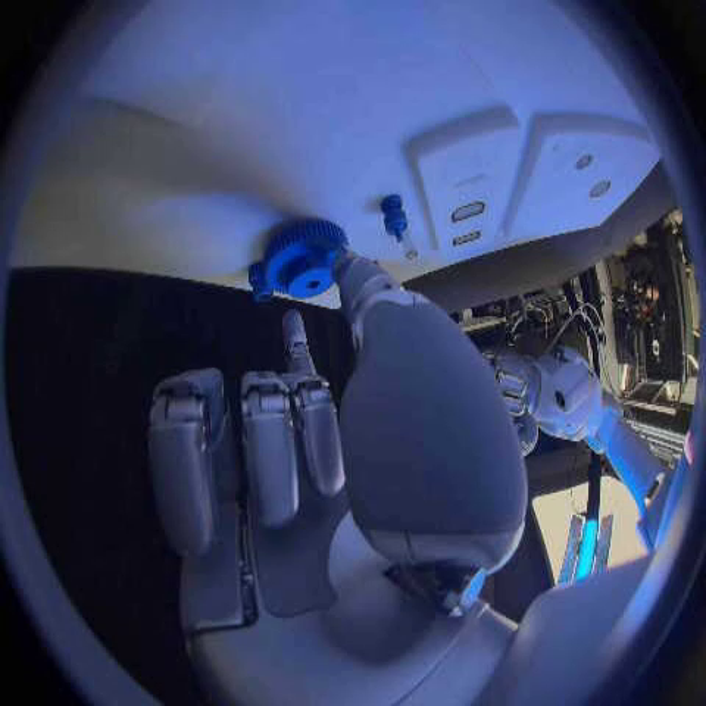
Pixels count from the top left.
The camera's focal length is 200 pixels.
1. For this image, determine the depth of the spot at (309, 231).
Close to 106 mm.
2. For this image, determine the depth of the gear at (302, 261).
Close to 127 mm.
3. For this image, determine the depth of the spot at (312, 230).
Close to 107 mm.
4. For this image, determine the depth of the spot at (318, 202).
Close to 95 mm.
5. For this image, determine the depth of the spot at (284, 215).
Close to 98 mm.
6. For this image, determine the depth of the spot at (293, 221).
Close to 105 mm.
